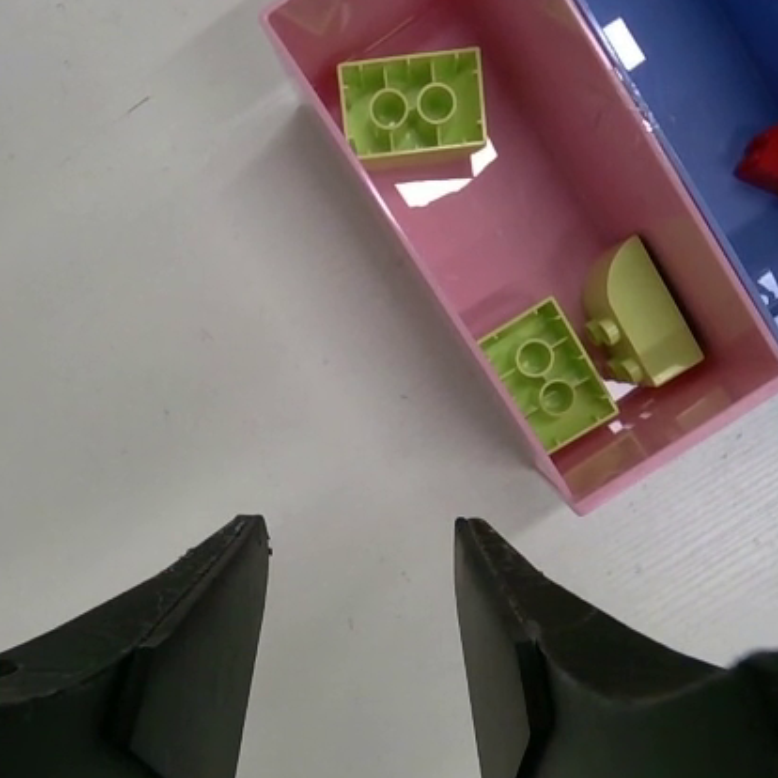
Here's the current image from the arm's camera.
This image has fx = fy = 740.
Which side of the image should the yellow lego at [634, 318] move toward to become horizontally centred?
left
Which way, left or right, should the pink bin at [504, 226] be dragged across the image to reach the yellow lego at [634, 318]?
right
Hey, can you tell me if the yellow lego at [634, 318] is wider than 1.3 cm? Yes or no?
yes
